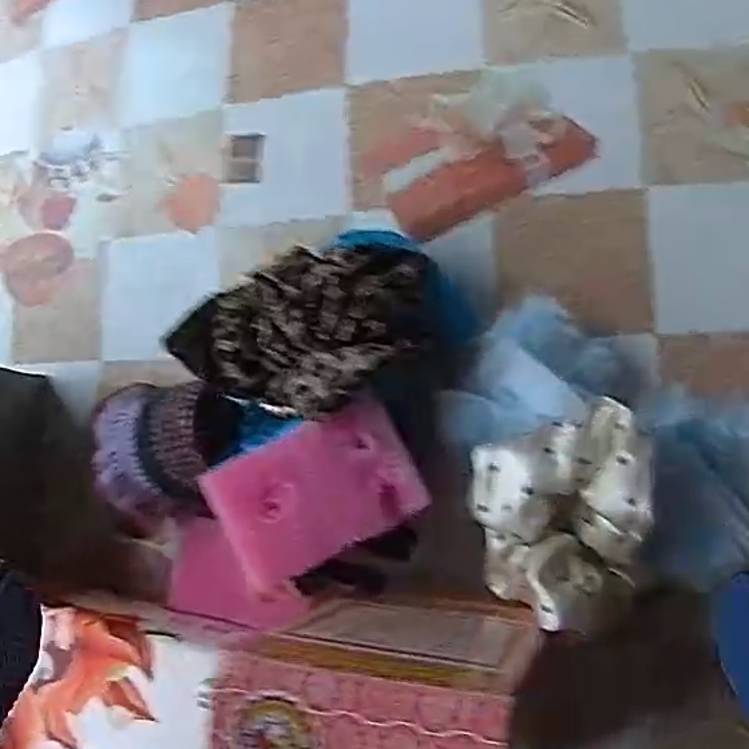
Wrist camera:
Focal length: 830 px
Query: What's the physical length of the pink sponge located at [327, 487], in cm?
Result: Looks like 6.9 centimetres.
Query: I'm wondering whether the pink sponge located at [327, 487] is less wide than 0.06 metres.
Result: Yes
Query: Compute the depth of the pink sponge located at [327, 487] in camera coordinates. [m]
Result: The pink sponge located at [327, 487] sits about 0.280 metres away.
